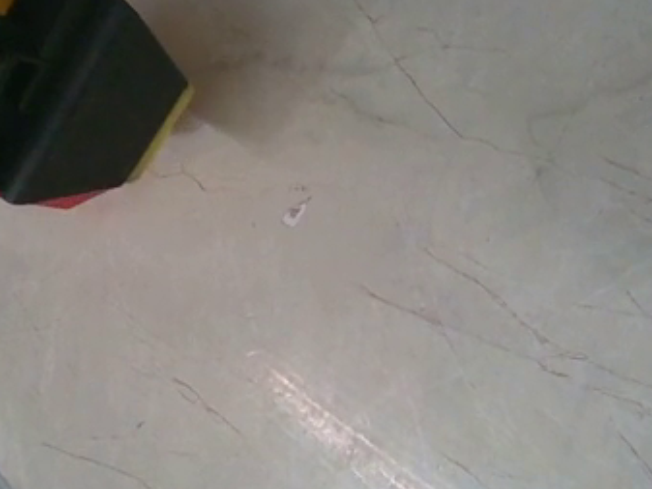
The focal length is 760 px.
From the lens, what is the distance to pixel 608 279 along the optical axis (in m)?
0.192

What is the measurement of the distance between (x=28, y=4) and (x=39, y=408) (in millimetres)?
175

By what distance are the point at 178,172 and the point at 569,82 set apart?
0.417 ft

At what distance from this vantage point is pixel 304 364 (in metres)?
0.231

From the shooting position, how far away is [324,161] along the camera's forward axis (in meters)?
0.234

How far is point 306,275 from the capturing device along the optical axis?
0.234m

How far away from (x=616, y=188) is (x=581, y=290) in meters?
0.025

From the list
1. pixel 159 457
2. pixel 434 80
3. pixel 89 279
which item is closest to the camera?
pixel 434 80

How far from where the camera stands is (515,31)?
0.684 ft

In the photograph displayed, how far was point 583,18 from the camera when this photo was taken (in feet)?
0.658

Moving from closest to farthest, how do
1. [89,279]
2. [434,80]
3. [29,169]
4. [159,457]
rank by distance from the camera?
[29,169]
[434,80]
[159,457]
[89,279]

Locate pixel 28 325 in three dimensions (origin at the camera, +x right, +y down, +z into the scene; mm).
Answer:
(-122, 33, 298)

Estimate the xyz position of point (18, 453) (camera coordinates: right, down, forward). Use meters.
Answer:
(-0.127, 0.087, 0.296)

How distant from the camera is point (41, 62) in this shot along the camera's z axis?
0.575ft

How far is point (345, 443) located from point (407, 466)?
0.020 metres

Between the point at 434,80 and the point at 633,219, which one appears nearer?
the point at 633,219

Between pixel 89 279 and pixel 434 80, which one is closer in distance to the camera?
pixel 434 80

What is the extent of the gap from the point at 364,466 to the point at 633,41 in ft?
0.422

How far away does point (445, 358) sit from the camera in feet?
0.688

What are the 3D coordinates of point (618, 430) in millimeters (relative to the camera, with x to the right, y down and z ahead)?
(68, 44, 188)

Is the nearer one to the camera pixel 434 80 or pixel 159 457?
pixel 434 80

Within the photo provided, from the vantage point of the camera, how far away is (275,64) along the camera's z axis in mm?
246
